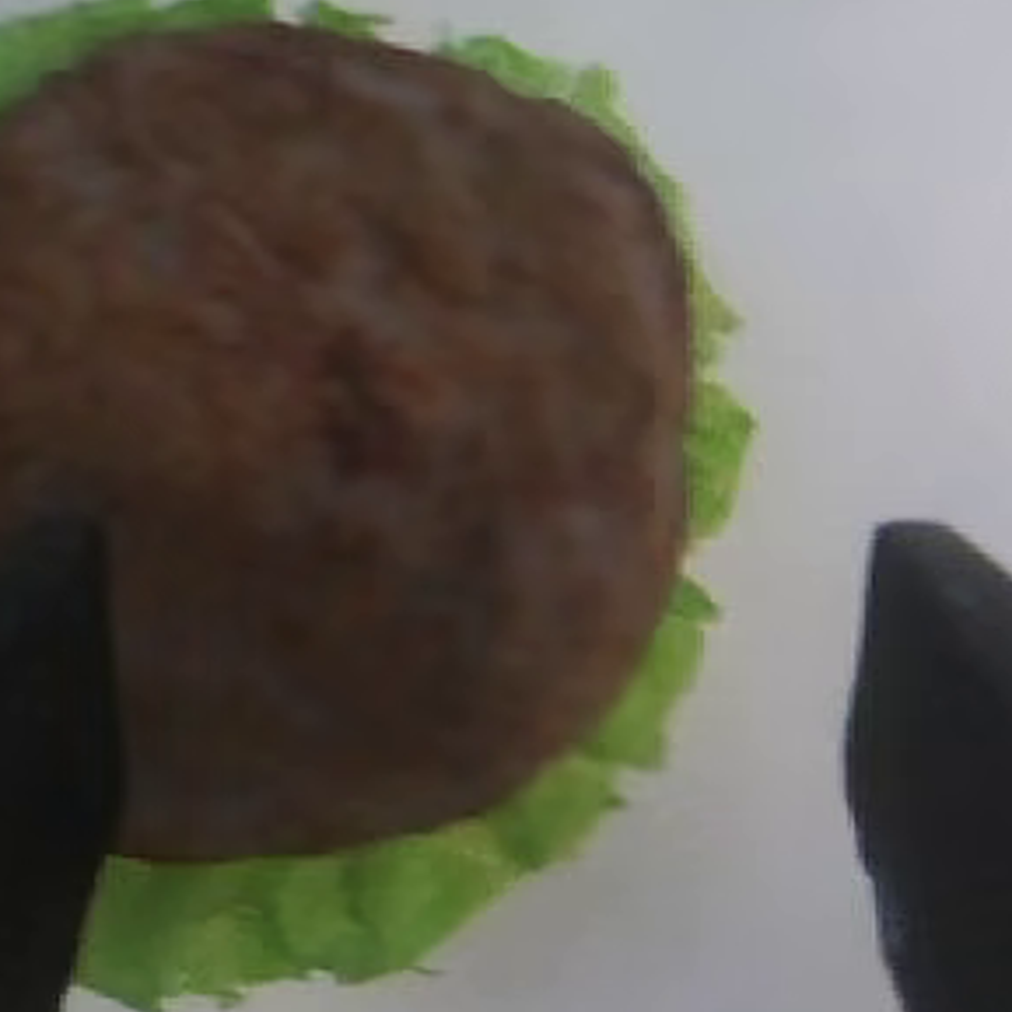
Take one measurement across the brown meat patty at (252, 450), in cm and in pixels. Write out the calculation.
Actual size ~ 8.7 cm
Edge pixels: (252, 26), (252, 856)
Apparent size = 856 - 26 = 830 px
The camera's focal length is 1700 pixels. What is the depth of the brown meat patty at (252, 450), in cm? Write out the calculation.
Distance = focal length * actual size / apparent size = 1700 * 8.7 / 830 = 17.8 cm
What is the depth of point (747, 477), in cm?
21.6
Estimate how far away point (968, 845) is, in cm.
9.9
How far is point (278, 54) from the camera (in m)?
0.181
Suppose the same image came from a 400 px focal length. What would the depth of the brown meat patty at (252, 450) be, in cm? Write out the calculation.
Distance = focal length * actual size / apparent size = 400 * 8.7 / 830 = 4.2 cm
